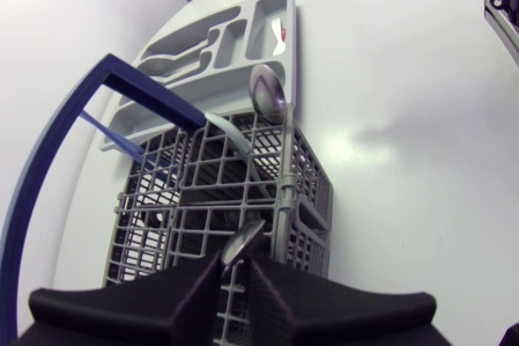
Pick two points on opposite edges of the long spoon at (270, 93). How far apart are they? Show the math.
Real size ≈ 1.9 cm
Opposite edges: (250, 99), (282, 91)
Size in the image = √((282 − 250)² + (99 − 91)²) = 33 px
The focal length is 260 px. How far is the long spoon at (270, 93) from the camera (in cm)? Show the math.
Depth = focal length × real size ÷ size in the image = 260 × 1.9 ÷ 33 = 15.0 cm
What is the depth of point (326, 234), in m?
0.210
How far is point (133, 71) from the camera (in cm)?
13.0
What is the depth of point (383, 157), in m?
0.219
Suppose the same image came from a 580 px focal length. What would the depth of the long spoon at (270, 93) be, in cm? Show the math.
Depth = focal length × real size ÷ size in the image = 580 × 1.9 ÷ 33 = 33.4 cm
